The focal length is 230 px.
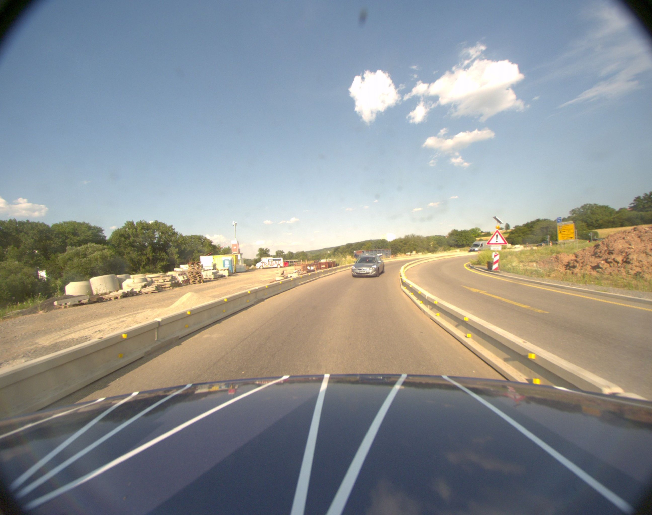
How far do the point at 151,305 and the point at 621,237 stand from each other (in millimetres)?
27865

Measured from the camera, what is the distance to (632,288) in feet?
30.9

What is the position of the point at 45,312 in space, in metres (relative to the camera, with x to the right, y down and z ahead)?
(-12.30, 2.30, 9.99)

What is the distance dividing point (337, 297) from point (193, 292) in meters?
9.35

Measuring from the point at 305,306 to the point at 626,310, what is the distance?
860cm

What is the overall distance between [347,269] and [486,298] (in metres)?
14.4

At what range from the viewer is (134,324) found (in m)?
5.83

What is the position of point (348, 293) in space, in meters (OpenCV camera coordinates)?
(0.92, 1.43, 10.00)

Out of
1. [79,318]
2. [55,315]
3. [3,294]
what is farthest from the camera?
[3,294]

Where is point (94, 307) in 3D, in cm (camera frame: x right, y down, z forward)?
(-1050, 211, 1031)

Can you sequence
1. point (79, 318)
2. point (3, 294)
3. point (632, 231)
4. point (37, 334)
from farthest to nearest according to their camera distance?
point (3, 294), point (632, 231), point (79, 318), point (37, 334)

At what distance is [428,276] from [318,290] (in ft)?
26.0

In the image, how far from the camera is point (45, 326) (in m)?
7.37

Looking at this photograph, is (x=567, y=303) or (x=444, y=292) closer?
(x=567, y=303)

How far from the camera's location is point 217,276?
935 inches

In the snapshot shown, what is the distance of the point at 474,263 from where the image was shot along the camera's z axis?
846 inches

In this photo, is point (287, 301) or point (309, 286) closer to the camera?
point (287, 301)

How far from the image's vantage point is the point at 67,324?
748 centimetres

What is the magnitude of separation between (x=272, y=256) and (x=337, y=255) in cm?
2607

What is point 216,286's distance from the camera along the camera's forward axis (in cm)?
1563

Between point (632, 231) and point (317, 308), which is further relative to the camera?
point (632, 231)

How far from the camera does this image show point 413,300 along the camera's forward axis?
7530 millimetres

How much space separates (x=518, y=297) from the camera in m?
7.87
